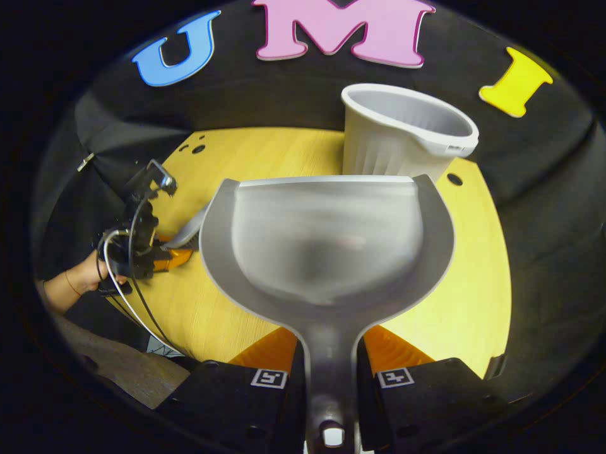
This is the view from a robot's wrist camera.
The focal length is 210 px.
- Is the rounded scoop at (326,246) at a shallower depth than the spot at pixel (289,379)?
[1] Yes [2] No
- [2] No
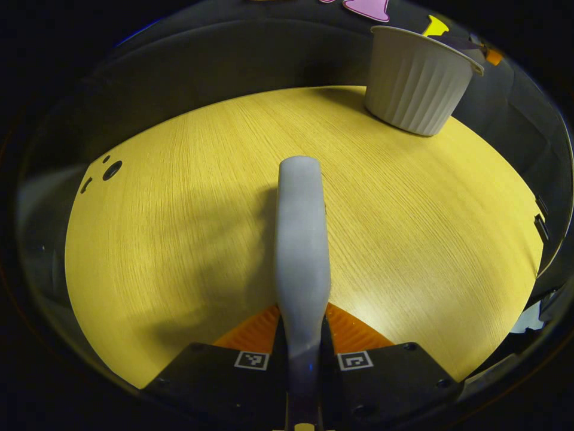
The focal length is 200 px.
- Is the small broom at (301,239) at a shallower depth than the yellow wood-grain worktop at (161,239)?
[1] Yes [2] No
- [1] Yes
